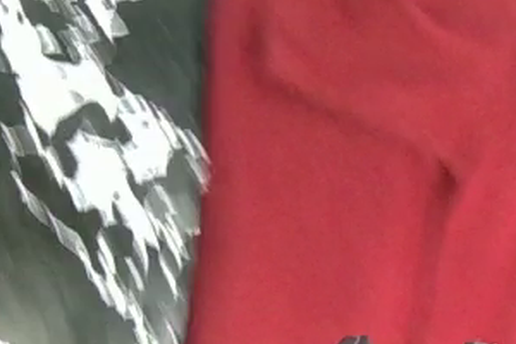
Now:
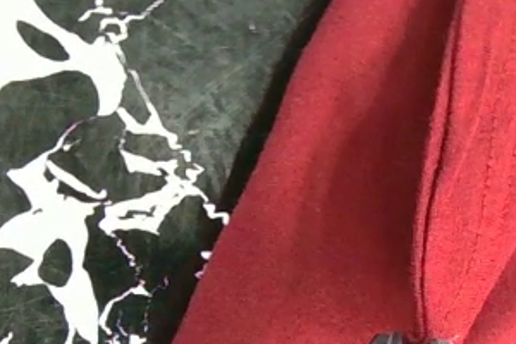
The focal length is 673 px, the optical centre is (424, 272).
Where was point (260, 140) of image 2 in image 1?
[206, 103]
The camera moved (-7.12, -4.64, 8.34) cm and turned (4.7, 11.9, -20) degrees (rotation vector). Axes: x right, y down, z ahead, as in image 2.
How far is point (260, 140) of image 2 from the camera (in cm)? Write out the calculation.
Match in image 1: (206, 103)
Lens distortion: small
Without the rotation = (206, 103) rotated by (-4.7, -11.9, 20) degrees = (117, 55)
Shift in x = 117 - 260 = -143 px
Pixels from centre = 117 - 424 = -307 px
Depth = (focal length * move right - pixels from centre * move ahead) / shift = (673 * (-7.12) - (-307) * 8.34) / (-143) = (-4791.76 - (-2560.38)) / (-143) = -2231.38 / (-143) = 15.6 cm
